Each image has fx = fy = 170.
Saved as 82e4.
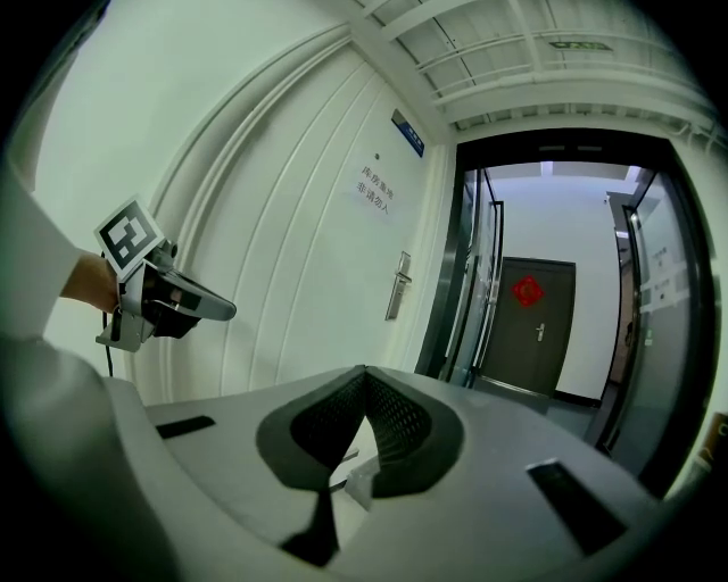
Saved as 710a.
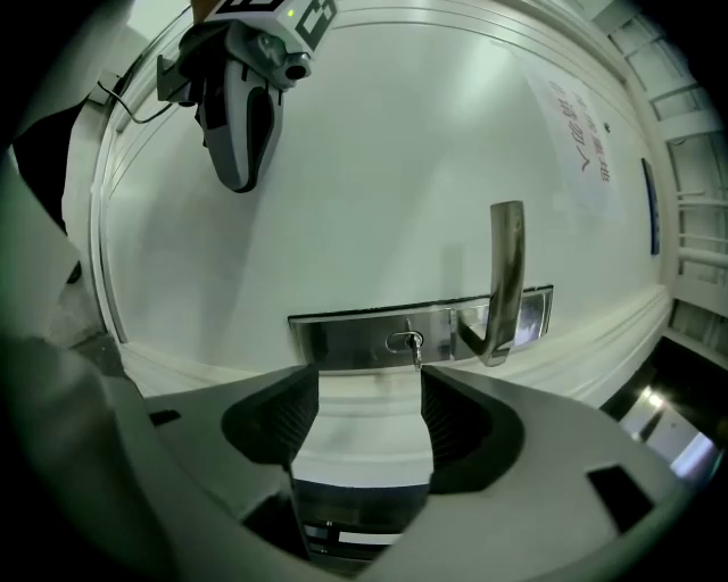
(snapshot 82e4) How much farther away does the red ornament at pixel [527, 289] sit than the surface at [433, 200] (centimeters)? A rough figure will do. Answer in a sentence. From the camera, the red ornament at pixel [527, 289] is more distant than the surface at [433, 200] by 160 cm.
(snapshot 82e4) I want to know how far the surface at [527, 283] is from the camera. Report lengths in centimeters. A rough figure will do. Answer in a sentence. The surface at [527, 283] appears at a camera distance of 253 cm.
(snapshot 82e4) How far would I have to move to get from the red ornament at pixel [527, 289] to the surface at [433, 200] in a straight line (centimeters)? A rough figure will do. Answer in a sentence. The segment joining the red ornament at pixel [527, 289] and the surface at [433, 200] has a length of 310 cm.
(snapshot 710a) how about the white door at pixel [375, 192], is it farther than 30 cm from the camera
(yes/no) No
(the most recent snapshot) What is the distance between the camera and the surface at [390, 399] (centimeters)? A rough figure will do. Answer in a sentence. In camera coordinates, the surface at [390, 399] has a depth of 16 cm.
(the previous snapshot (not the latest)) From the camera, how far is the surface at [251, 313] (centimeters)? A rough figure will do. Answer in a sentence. The depth at the surface at [251, 313] is 39 cm.
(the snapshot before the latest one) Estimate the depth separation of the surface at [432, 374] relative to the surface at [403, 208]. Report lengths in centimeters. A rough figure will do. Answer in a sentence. The surface at [432, 374] sits deeper in the scene than the surface at [403, 208], by 23 cm.
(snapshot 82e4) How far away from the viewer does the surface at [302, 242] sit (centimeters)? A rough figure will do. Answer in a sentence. Along the camera's viewing axis, the surface at [302, 242] is 47 cm out.
